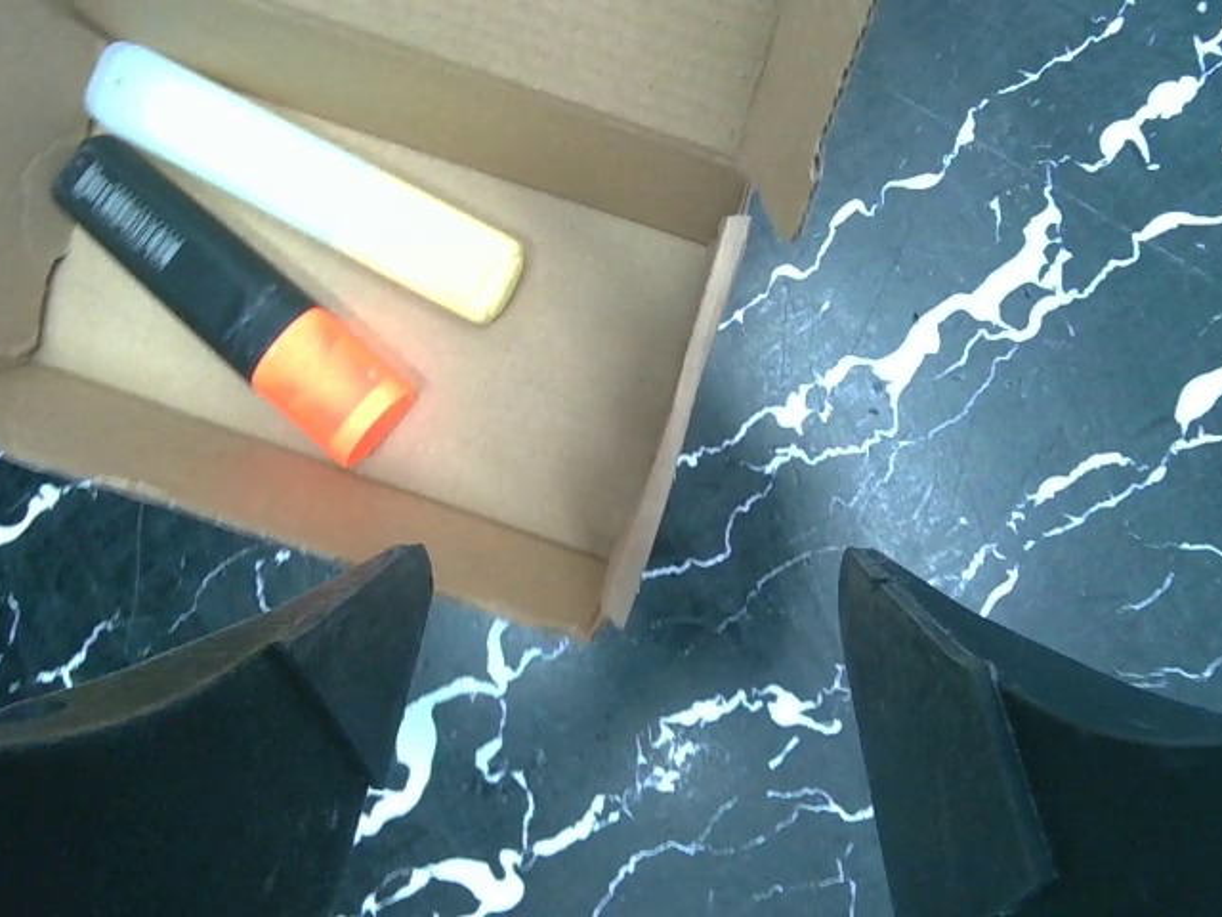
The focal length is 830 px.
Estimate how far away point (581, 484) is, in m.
0.223
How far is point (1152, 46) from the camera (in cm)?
20.9
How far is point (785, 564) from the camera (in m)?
0.224
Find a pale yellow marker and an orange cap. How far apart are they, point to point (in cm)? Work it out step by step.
Pale yellow marker: pixel (300, 182), depth: about 20.6 cm
Orange cap: pixel (331, 383), depth: about 20.7 cm
Offset across the image: about 5.1 cm
Depth offset = 20.7 - 20.6 = 0.1 cm
Straight-line distance = sqrt(offset across the image^2 + depth offset^2) = sqrt(5.1^2 + 0.1^2) = 5.1 cm
